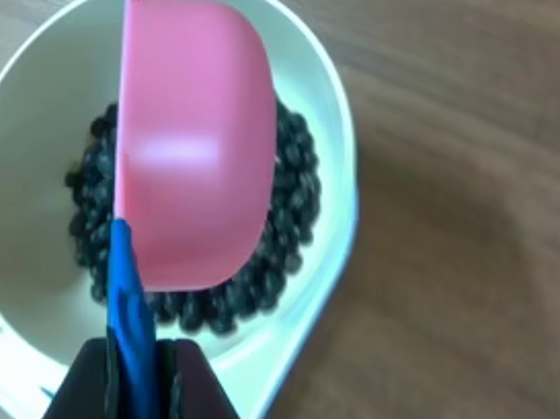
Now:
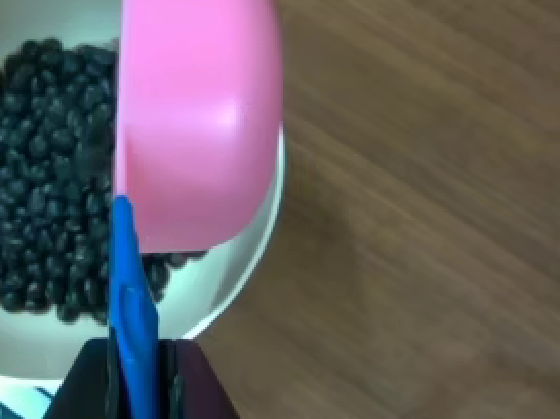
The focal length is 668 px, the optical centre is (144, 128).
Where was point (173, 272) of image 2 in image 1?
[289, 281]
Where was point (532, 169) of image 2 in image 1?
out of view
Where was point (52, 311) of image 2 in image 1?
[175, 321]
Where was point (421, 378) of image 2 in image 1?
out of view
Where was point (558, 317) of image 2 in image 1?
out of view
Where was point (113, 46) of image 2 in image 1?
hidden
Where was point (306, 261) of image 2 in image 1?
[464, 263]
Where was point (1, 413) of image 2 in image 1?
out of view
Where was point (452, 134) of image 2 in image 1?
out of view
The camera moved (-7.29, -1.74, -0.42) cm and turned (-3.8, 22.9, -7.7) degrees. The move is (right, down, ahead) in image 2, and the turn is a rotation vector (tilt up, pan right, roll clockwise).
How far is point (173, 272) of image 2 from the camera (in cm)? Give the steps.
In image 1: (289, 281)
Lens distortion: small
Without the rotation = (289, 281) rotated by (3.8, -22.9, 7.7) degrees = (0, 234)
Parallax in x = 0 - 173 = -173 px
Pixels from centre = 0 - 144 = -144 px
Depth = (focal length · move right - pixels from centre · move ahead) / parallax = (668 · (-7.29) - (-144) · (-0.42)) / (-173) = (-4869.72 - 60.48) / (-173) = -4930.2 / (-173) = 28.5 cm
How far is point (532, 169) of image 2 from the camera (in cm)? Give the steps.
In image 1: out of view, so can't triangulate
Depth ≈ 34.6 cm
